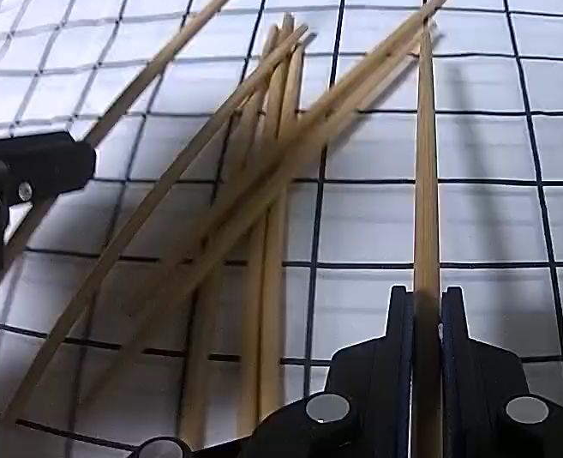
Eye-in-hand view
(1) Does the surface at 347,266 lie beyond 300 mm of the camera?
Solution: nope
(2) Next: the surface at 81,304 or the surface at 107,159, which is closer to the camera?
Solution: the surface at 81,304
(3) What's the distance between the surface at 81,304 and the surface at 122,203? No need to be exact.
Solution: roughly 51 mm
